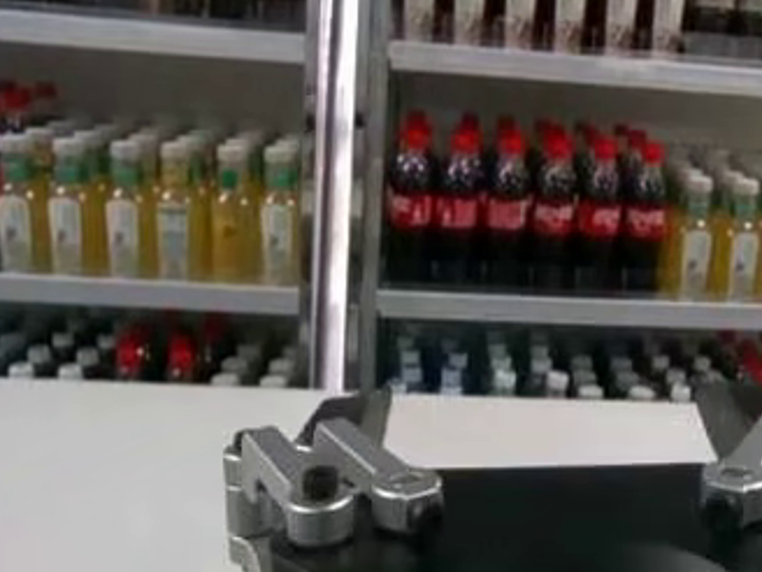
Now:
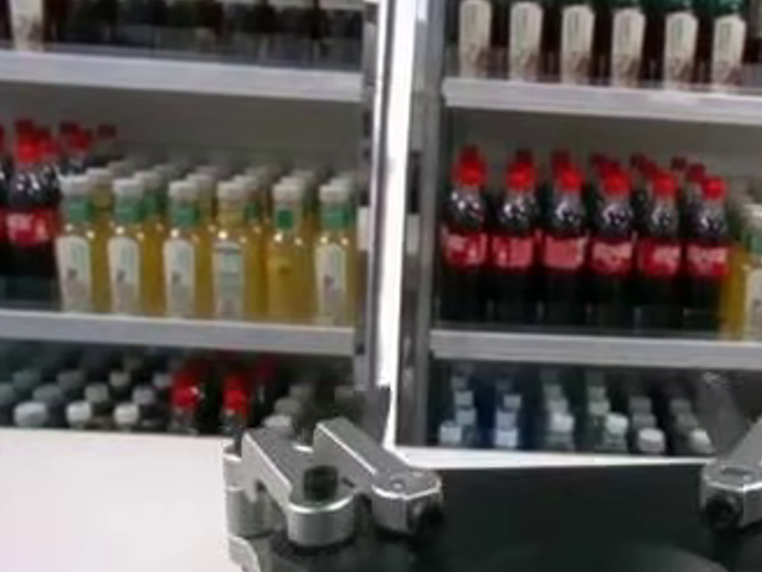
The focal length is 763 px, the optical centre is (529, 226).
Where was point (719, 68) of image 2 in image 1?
[658, 35]
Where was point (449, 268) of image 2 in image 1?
[394, 229]
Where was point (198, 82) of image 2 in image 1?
[139, 41]
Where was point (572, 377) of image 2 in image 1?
[517, 337]
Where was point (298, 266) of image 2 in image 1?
[243, 226]
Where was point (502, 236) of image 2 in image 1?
[447, 197]
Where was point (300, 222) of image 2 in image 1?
[245, 183]
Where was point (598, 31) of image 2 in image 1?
out of view
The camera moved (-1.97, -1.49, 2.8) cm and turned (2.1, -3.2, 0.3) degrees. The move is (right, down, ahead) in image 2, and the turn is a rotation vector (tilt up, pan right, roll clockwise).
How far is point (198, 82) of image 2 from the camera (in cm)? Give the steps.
Match in image 1: (139, 41)
Lens distortion: small
Corrected for the turn = (139, 41) rotated by (-2.1, 3.2, -0.3) degrees = (193, 77)
Disparity in x = 193 - 198 = -5 px, too small to triangulate
Depth ≈ 104.9 cm
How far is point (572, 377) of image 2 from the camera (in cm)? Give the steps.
Match in image 1: (517, 337)
Lens distortion: small
Corrected for the turn = (517, 337) rotated by (-2.1, 3.2, -0.3) degrees = (560, 366)
Disparity in x = 560 - 572 = -12 px
Pixels from centre = 560 - 529 = 31 px
Depth = (focal length * move right - pixels from centre * move ahead) / disparity = (763 * (-1.97) - 31 * 2.8) / (-12) = (-1503.11 - 86.8) / (-12) = -1589.91 / (-12) = 132.5 cm
